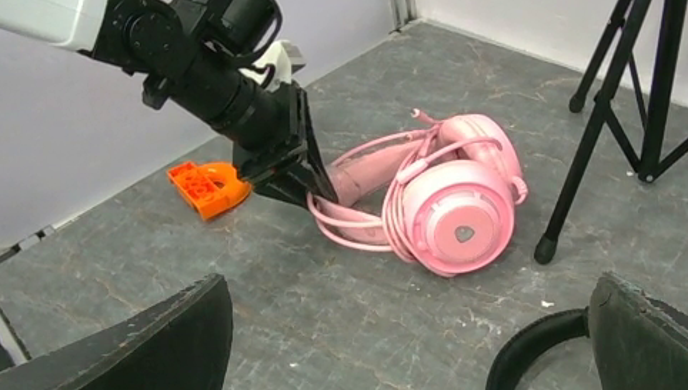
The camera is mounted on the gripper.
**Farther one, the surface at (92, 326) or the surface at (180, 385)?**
The surface at (92, 326).

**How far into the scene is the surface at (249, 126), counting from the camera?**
Estimated at 55.8cm.

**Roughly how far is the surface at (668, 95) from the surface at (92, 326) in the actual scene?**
It comes to 59.0cm.

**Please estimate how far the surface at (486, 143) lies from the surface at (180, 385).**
Estimated: 46.6cm.

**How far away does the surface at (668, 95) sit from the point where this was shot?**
Roughly 54.0cm from the viewpoint.

